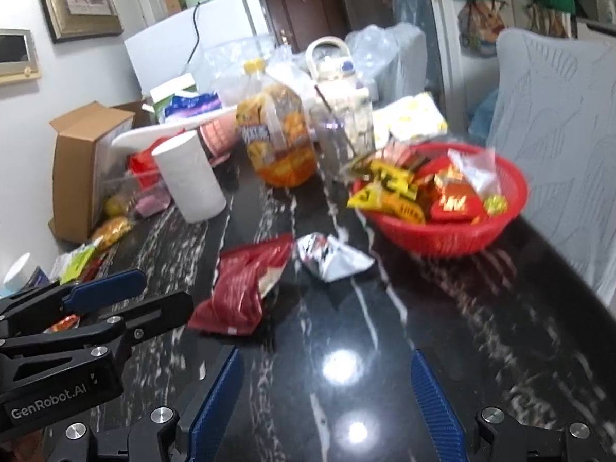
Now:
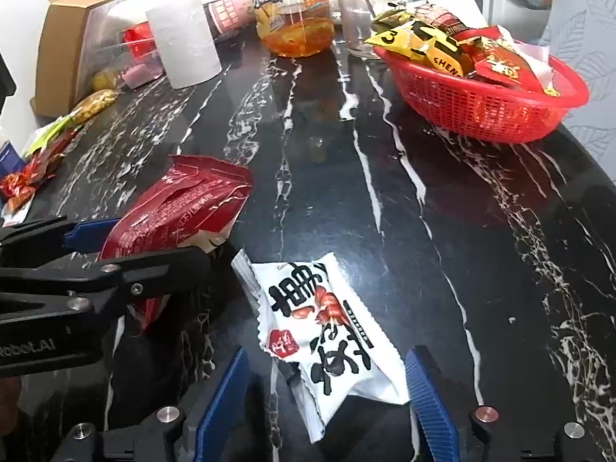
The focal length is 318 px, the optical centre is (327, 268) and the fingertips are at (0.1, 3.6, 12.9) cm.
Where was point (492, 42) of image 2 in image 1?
[443, 178]
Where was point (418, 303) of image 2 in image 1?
[407, 397]
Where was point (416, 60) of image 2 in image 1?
[387, 212]
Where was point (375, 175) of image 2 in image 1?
[369, 306]
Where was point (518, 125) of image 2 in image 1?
[470, 245]
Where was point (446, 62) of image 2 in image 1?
[409, 208]
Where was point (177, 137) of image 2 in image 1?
[207, 280]
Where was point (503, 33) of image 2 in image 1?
[452, 157]
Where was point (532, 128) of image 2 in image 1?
[481, 243]
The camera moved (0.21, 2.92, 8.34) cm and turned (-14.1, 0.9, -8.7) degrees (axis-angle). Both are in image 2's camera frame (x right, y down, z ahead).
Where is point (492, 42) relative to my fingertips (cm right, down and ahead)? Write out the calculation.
In image 1: (443, 178)
Lens distortion: too large to triangulate
Depth ≈ 15.0 cm
Right of the camera ≈ 10.9 cm
Down from the camera ≈ -15.0 cm
From the fingertips = (right, down, depth) − fingertips = (10.9, -15.0, 15.0) − (0.1, 3.6, 12.9) = (10.8, -18.6, 2.1) cm
Between the fingers? no
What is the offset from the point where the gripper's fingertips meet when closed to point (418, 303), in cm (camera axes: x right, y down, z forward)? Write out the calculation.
In image 1: (407, 397)
Lens distortion: too large to triangulate
Depth ≈ 14.1 cm
Right of the camera ≈ 4.2 cm
Down from the camera ≈ 1.6 cm
From the fingertips = (right, down, depth) − fingertips = (4.2, 1.6, 14.1) − (0.1, 3.6, 12.9) = (4.1, -2.0, 1.2) cm
Between the fingers? no
